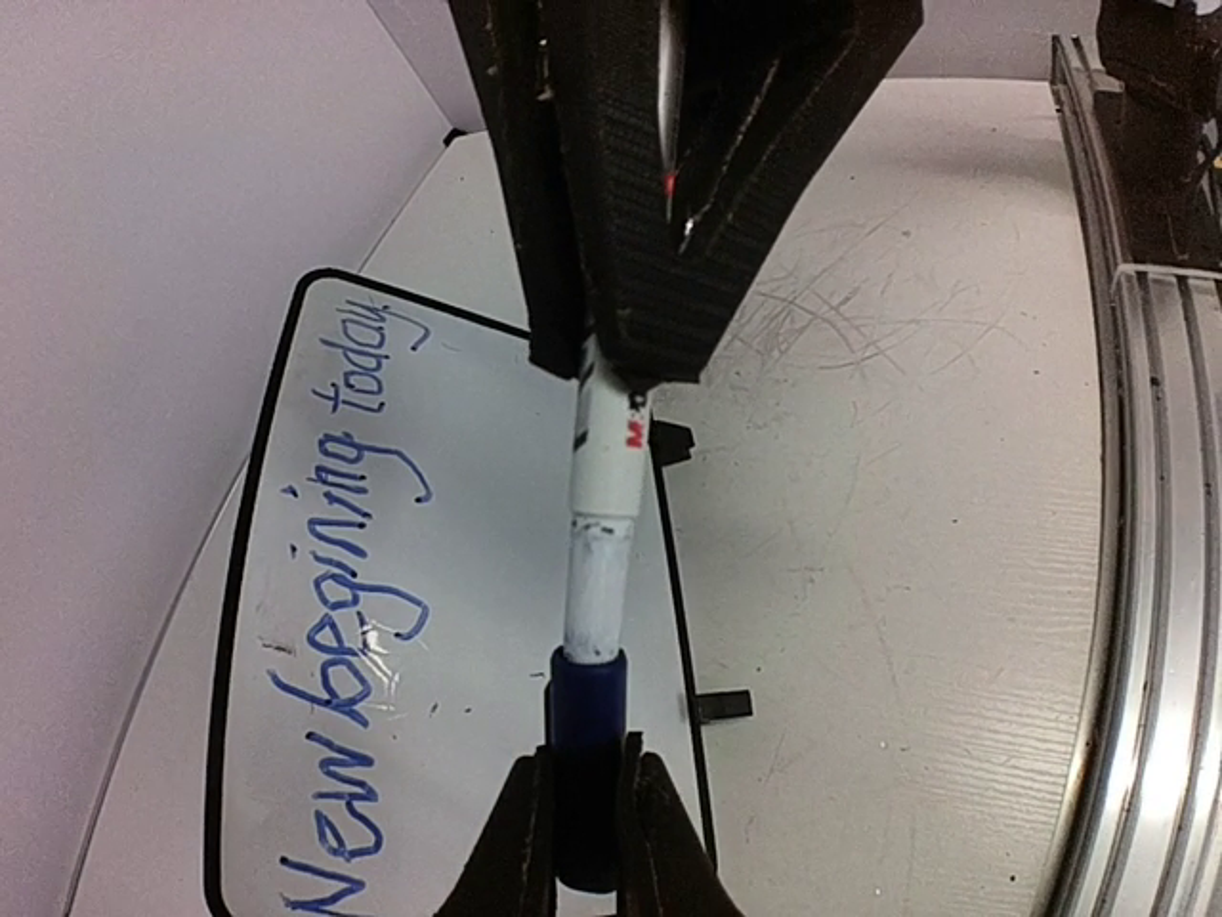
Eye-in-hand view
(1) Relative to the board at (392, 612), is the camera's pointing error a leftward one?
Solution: No.
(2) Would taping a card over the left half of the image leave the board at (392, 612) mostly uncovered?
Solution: No.
